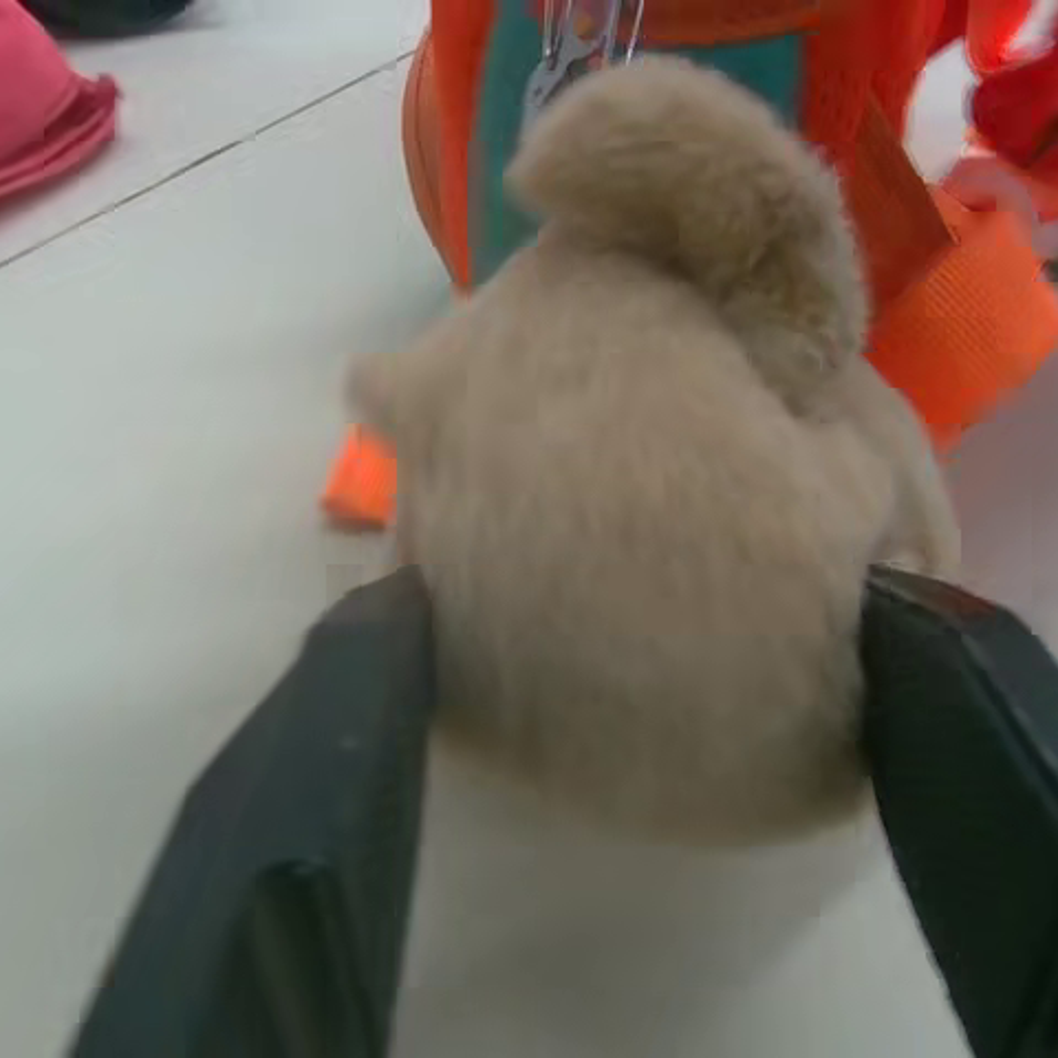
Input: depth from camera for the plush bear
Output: 8.3 cm
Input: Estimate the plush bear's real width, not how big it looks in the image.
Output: 6.1 cm
